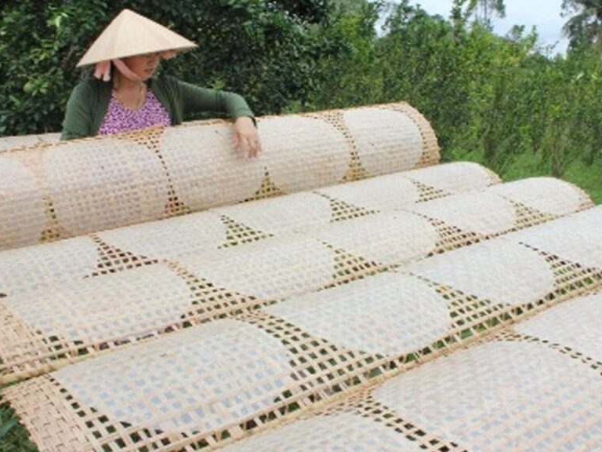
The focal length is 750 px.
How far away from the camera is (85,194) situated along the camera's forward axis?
9.18ft

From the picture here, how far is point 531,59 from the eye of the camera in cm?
906

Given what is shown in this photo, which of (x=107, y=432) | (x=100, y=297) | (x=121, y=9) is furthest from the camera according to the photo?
(x=121, y=9)

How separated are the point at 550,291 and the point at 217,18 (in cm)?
328

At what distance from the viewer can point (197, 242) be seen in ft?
8.64

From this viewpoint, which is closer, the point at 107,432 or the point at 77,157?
the point at 107,432

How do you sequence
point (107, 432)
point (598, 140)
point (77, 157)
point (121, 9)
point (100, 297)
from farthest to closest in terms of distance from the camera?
point (598, 140), point (121, 9), point (77, 157), point (100, 297), point (107, 432)

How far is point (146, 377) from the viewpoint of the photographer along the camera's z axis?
1656mm

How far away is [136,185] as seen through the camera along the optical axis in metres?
2.91

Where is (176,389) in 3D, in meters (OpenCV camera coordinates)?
(-0.27, 0.35, 1.63)

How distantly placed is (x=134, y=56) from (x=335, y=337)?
1.78 m

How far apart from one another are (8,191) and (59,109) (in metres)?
2.62

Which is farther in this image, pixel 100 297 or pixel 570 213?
pixel 570 213

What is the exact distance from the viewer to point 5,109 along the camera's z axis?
5.25 meters

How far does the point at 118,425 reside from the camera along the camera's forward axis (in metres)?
1.55

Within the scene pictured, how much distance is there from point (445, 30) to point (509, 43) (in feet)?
9.84

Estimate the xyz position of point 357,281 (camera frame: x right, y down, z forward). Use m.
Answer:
(0.17, 0.16, 2.22)

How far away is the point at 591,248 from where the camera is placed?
2.62 meters

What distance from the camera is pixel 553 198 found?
328 cm

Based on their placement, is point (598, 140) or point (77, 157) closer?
point (77, 157)

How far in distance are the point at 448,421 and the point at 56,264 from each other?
4.58ft

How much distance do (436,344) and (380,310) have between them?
0.18 meters

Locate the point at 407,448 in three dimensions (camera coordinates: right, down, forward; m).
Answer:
(0.21, 0.44, 1.47)
